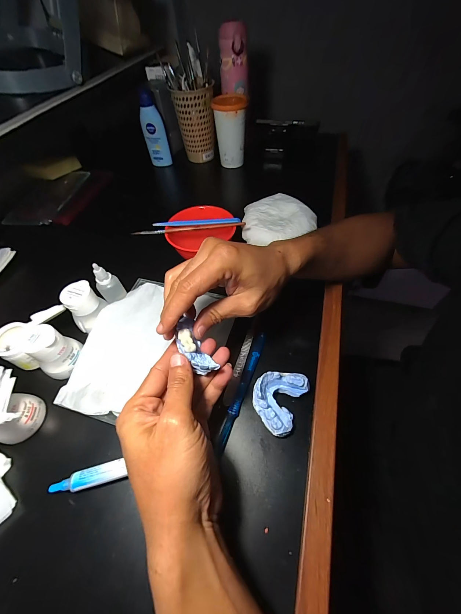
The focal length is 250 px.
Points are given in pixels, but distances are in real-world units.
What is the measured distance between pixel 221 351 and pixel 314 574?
193mm

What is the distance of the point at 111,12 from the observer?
524 millimetres

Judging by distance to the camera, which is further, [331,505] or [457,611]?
[457,611]

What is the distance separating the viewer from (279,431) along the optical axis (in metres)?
0.253

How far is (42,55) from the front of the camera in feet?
1.574

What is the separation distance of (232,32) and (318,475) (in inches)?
28.68

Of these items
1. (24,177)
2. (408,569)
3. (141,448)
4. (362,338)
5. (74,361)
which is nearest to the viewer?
(141,448)

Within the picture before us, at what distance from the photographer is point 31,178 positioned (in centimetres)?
56.4

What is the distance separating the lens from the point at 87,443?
307 mm

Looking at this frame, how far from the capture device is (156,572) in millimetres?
146

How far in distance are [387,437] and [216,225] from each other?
0.523 meters

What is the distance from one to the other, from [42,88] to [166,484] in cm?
60.8

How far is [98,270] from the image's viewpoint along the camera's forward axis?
0.334 m

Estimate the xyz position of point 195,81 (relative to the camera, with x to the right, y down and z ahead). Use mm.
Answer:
(-77, -493, 554)

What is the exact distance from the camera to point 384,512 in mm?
429

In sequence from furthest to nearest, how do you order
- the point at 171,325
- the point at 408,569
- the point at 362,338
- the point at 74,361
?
the point at 362,338, the point at 408,569, the point at 74,361, the point at 171,325

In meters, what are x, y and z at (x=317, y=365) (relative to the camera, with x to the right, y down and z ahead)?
(0.106, 0.071, 0.307)

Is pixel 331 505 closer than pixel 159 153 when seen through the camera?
Yes

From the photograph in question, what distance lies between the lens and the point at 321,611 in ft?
0.640

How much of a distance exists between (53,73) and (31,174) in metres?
0.233

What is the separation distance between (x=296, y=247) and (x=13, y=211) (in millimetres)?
615

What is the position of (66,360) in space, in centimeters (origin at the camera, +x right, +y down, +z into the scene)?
(-19.7, 6.4, 30.3)

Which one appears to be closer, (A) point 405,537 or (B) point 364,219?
(B) point 364,219
